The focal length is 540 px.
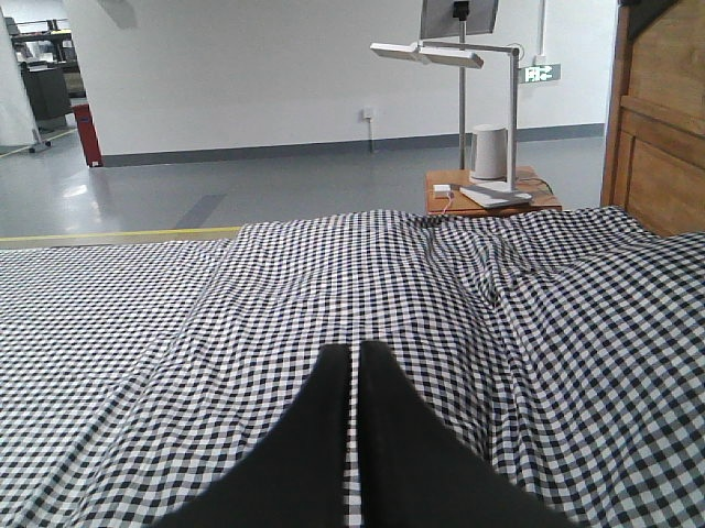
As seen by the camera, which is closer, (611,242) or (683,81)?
(683,81)

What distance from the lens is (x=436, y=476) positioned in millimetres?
69

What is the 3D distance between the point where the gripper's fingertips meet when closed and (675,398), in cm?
62.0

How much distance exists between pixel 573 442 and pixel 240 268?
0.76 m

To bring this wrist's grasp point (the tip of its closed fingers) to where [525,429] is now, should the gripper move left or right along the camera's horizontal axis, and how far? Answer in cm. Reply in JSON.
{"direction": "right", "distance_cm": 22.0}

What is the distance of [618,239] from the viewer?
4.018 ft

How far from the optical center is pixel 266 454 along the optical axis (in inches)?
3.00

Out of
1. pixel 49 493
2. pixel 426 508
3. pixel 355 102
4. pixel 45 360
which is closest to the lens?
pixel 426 508

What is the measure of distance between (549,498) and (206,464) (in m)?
0.39

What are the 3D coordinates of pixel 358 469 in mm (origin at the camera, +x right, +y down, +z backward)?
(1, 44, -112)

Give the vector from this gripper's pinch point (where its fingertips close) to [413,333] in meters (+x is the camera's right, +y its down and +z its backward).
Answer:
(0.090, 0.097, -0.723)

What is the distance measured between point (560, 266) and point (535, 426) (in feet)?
1.19

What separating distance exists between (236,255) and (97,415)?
0.52 meters

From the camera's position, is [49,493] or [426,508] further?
[49,493]

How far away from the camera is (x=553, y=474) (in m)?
0.65

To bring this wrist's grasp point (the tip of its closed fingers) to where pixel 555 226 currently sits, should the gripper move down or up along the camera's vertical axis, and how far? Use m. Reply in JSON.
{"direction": "up", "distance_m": 0.094}

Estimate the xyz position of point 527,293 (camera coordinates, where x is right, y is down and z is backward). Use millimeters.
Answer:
(294, 70, -939)

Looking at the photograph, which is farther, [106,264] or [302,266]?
[106,264]

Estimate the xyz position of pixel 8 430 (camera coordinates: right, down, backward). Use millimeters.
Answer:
(-529, 272, -839)

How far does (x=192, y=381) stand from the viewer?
0.80 meters

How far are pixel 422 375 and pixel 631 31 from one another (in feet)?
3.25

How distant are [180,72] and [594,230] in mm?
3899

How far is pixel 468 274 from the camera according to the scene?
44.32 inches

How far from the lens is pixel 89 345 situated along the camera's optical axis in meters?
1.05

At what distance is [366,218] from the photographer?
136.7 cm

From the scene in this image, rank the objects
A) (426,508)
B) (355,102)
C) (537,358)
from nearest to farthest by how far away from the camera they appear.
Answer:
(426,508) → (537,358) → (355,102)

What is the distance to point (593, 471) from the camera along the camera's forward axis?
0.63 meters
